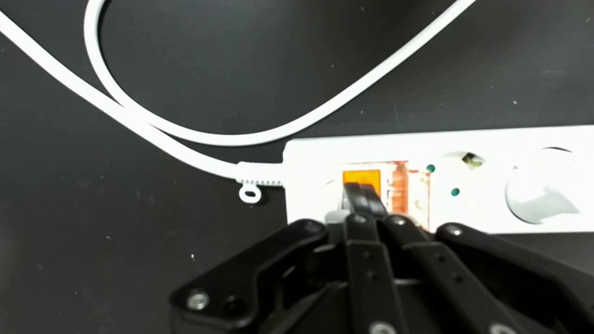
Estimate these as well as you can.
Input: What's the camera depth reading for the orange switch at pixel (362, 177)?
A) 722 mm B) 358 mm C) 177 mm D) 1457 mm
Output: C
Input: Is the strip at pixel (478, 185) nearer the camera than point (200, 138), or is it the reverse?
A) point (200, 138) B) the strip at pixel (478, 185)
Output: B
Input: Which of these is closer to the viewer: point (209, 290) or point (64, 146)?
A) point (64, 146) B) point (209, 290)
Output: B
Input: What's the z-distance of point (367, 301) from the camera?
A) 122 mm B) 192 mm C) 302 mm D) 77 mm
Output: D
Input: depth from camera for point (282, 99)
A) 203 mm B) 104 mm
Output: A
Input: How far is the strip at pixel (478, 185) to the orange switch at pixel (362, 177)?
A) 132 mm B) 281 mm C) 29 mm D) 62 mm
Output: D
